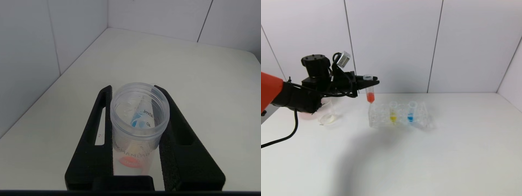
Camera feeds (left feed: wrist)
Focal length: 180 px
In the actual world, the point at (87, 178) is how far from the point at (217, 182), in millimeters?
48mm
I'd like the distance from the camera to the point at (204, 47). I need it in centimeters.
About 71.1cm.
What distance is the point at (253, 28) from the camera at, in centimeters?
Around 65.9cm.
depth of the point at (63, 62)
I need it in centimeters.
Its depth is about 47.3cm.
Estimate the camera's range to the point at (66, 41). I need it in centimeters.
Estimated at 46.1cm.
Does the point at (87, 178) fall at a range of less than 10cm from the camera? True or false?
True
